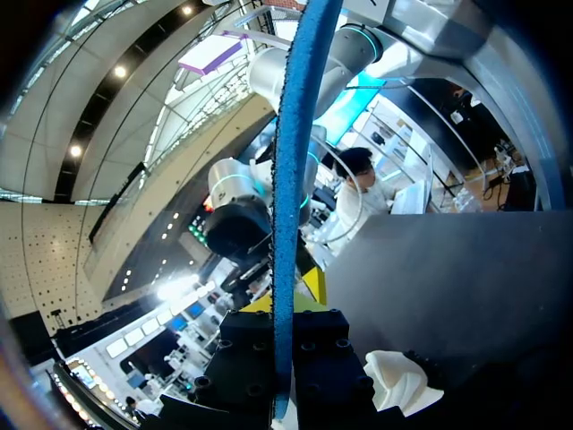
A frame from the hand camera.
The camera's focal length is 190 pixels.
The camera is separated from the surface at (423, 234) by 39cm.
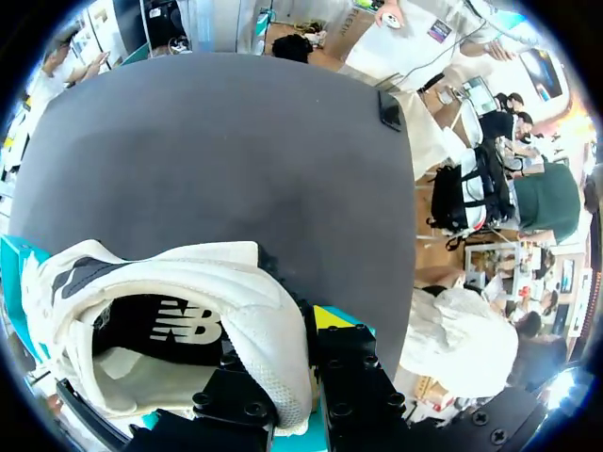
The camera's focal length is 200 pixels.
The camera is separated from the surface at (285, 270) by 36cm.
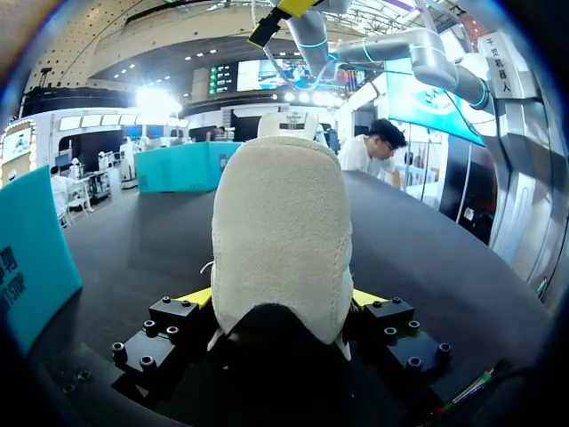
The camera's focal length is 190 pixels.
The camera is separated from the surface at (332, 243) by 7cm.
